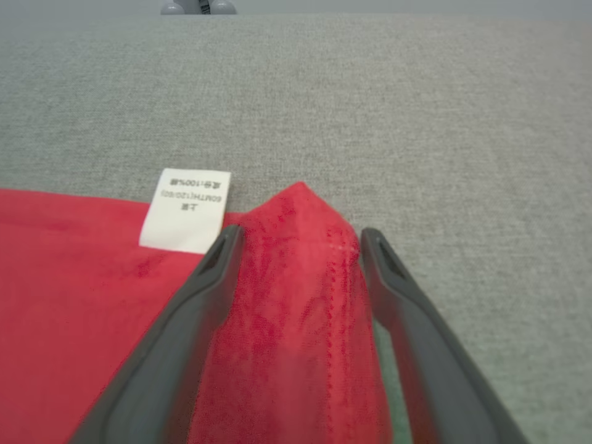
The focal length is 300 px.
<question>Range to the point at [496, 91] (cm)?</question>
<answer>15.6</answer>
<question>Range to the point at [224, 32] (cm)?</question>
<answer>19.6</answer>
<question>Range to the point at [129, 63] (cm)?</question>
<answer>17.4</answer>
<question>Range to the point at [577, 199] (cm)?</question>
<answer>11.9</answer>
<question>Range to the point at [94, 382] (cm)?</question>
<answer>8.8</answer>
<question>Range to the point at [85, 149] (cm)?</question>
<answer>13.5</answer>
